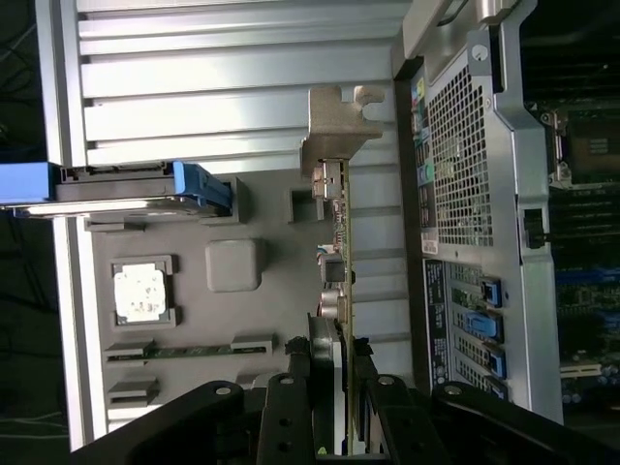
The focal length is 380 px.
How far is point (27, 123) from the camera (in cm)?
117.7
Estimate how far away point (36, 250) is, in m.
1.173
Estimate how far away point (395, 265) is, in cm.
35.8
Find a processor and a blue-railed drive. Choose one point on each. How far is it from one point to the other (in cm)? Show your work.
Processor: at (141, 294), depth ≈ 33.3 cm
Blue-railed drive: at (127, 185), depth ≈ 19.9 cm
Gap across the image ≈ 9.3 cm
Depth gap = 33.3 − 19.9 = 13.4 cm
Straight-line distance = √(gap across the image² + depth gap²) = √(9.3² + 13.4²) = 16.3 cm
